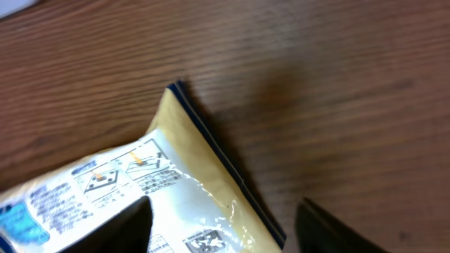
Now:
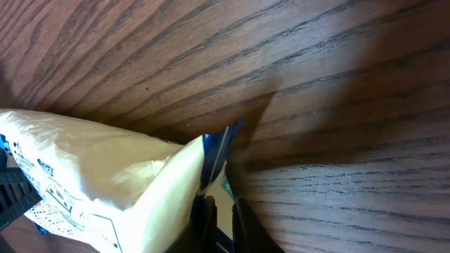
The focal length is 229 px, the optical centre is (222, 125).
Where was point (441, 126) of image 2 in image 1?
[375, 222]
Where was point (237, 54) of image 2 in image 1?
[288, 177]
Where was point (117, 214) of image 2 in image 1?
out of view
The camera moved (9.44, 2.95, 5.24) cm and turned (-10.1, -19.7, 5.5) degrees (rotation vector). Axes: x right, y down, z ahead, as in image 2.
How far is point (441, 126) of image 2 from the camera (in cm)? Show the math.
In image 1: (375, 222)
Lens distortion: small
Without the rotation = (375, 222) rotated by (10.1, 19.7, -5.5) degrees = (524, 180)
Disparity in x = 524 - 441 = 83 px
Pixels from centre = 524 - 222 = 302 px
Depth = (focal length · move right - pixels from centre · move ahead) / disparity = (229 · 9.44 - 302 · 5.24) / 83 = (2161.76 - 1582.48) / 83 = 579.28 / 83 = 7.0 cm
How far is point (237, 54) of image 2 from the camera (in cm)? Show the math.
In image 1: (288, 177)
Lens distortion: small
Without the rotation = (288, 177) rotated by (10.1, 19.7, -5.5) degrees = (388, 129)
Disparity in x = 388 - 237 = 151 px
Pixels from centre = 388 - 222 = 166 px
Depth = (focal length · move right - pixels from centre · move ahead) / disparity = (229 · 9.44 - 166 · 5.24) / 151 = (2161.76 - 869.84) / 151 = 1291.92 / 151 = 8.6 cm
